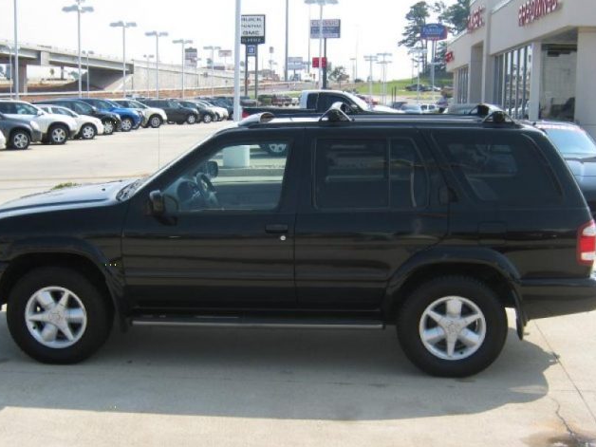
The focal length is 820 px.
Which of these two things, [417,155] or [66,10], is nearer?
[417,155]

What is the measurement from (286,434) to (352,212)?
1655 millimetres

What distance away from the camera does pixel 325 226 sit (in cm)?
575

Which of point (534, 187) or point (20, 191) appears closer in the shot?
point (534, 187)

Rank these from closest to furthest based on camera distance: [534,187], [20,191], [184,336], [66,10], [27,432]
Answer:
[27,432] → [534,187] → [184,336] → [20,191] → [66,10]

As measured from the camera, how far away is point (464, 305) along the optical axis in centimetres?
580

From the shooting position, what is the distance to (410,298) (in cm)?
580

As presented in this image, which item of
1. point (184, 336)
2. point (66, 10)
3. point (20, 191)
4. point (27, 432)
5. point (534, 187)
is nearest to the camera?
point (27, 432)

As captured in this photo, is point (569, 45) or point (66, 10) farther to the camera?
point (66, 10)

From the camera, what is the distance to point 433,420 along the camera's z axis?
520 centimetres

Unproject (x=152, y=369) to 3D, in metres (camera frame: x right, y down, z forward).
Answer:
(-1.08, 1.09, 6.09)

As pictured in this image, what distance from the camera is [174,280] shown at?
587 centimetres

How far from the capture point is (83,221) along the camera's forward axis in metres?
5.87

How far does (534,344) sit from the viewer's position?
680 centimetres

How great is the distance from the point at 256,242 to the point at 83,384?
5.12 ft

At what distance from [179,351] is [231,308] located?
87cm

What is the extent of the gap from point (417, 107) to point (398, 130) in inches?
1433

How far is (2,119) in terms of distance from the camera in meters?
27.7

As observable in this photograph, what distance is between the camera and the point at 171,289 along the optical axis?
5.89 m

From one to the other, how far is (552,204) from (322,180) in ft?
5.36

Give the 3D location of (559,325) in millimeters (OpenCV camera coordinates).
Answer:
(2345, 911, 7348)

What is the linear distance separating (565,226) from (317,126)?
189 centimetres

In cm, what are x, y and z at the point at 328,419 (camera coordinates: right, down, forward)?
(20, 124, 519)
